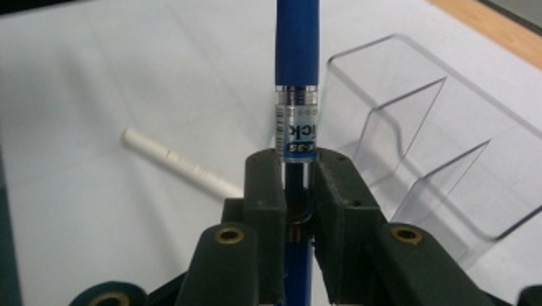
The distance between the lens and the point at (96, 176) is 274 millimetres.
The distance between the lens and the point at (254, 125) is 316 millimetres.
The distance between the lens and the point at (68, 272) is 227 millimetres.
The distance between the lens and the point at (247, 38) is 400 millimetres.
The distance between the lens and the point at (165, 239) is 244 millimetres.
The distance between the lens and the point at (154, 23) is 410 millimetres.
